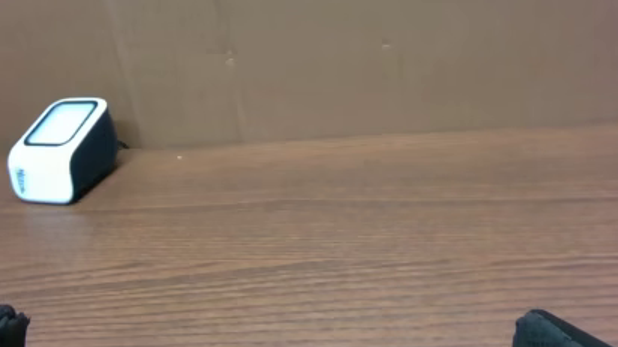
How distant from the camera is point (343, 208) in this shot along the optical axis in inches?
19.01

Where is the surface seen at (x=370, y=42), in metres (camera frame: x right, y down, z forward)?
(0.073, -0.155, 0.578)

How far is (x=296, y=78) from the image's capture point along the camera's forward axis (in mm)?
608

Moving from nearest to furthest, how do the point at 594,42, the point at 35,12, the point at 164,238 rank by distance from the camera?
the point at 164,238 → the point at 594,42 → the point at 35,12

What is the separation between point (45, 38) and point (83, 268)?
1.167ft

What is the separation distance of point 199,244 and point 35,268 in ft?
0.508

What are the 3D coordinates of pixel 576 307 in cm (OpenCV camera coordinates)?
(18.0, 9.0, 34.1)

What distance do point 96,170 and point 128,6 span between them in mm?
208

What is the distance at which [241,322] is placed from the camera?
357 mm

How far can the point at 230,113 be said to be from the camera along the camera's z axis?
63.9 centimetres

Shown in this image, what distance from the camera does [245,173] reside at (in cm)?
57.3

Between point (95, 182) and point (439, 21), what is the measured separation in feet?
1.482

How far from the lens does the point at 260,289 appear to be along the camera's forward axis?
0.387 meters

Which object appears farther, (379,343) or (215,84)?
(215,84)

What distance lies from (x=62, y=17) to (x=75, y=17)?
0.019 m

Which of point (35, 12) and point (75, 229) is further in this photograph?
point (35, 12)

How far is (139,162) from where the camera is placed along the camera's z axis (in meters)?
0.628

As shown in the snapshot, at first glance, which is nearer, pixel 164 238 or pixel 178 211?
pixel 164 238

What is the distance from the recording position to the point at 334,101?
616mm

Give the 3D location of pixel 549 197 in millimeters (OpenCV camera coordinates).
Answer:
(222, 22, 464)

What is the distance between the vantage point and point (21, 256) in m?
0.463

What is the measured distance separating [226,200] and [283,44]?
0.208m

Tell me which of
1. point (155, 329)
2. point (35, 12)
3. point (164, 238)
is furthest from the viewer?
point (35, 12)
